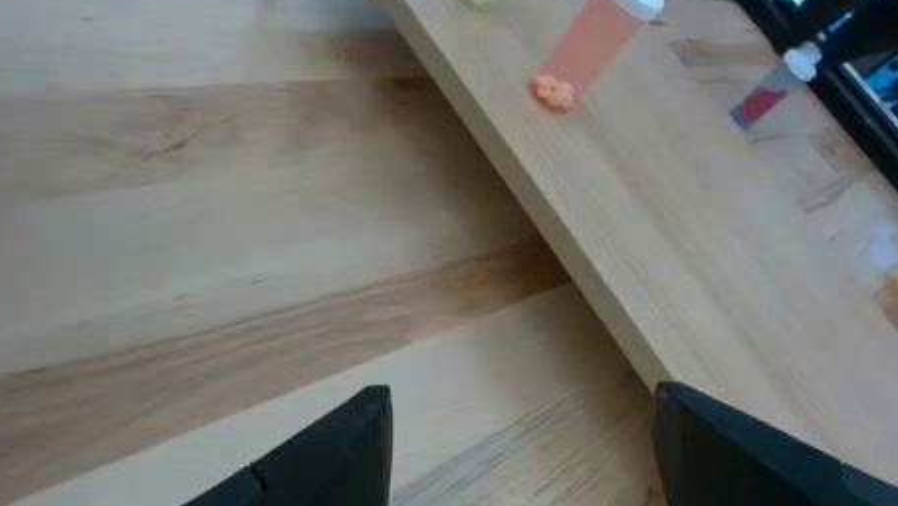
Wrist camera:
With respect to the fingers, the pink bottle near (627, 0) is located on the right.
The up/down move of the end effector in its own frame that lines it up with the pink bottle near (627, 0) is 8 centimeters up.
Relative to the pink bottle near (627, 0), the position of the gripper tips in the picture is lower.
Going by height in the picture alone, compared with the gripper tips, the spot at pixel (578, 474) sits lower.
